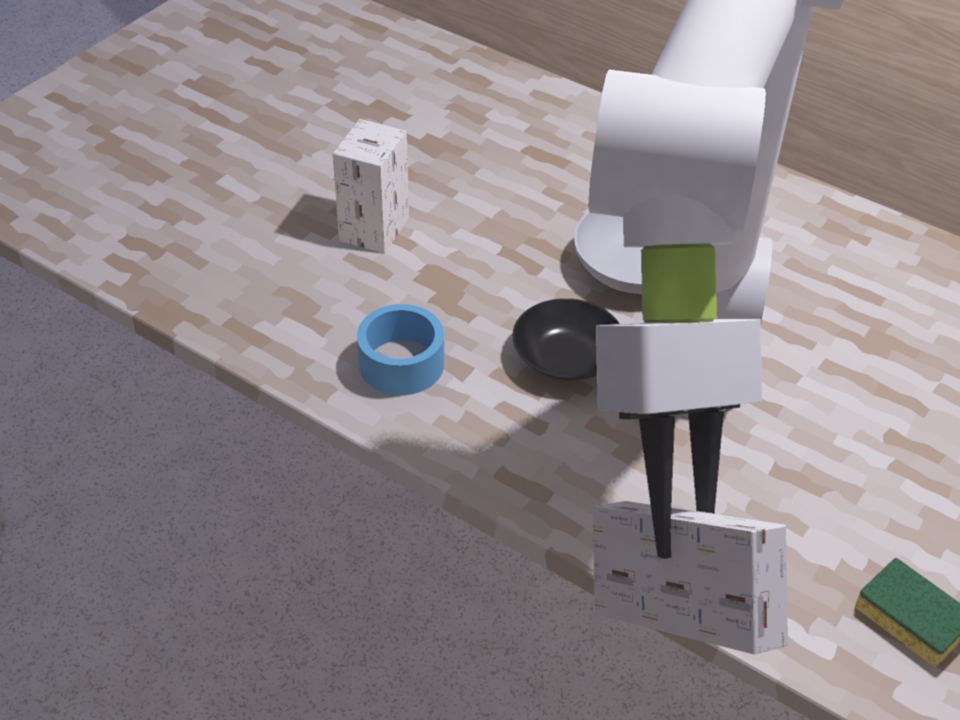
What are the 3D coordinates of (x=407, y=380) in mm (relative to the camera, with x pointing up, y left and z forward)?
(-22, 79, 1481)

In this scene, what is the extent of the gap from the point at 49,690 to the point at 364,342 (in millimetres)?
1031

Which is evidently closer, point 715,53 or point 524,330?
point 715,53

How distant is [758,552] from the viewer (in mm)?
960

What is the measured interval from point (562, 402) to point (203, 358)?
40.8cm

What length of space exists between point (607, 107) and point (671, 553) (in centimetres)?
33.4

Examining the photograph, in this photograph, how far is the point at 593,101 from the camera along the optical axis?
1890 mm

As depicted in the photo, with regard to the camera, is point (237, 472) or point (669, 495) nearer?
point (669, 495)

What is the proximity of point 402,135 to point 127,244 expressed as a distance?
36.7 centimetres

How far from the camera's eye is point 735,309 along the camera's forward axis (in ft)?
4.550

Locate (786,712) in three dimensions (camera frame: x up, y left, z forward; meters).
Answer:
(-0.558, -0.485, 2.153)

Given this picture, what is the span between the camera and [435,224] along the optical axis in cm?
170.1

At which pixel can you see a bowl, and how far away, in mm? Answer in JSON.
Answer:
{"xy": [561, 337], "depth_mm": 1558}

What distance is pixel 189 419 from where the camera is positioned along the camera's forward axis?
2567mm

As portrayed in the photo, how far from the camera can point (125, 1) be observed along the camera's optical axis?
3.589 meters

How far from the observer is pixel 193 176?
176.1cm

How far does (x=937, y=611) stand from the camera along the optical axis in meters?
1.277

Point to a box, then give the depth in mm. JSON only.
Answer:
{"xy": [371, 185], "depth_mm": 1590}
